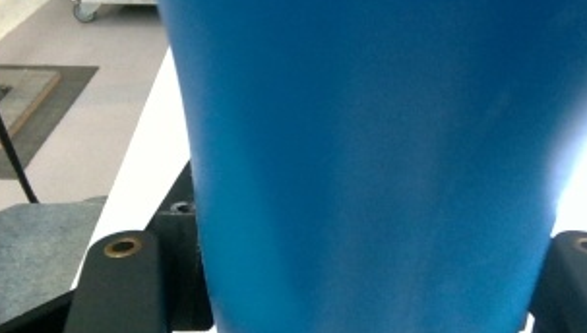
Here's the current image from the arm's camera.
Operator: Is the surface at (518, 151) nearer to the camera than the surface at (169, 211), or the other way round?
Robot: surface at (518, 151)
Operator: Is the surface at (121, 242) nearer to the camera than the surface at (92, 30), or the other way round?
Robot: surface at (121, 242)
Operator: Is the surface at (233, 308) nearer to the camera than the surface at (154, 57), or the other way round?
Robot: surface at (233, 308)
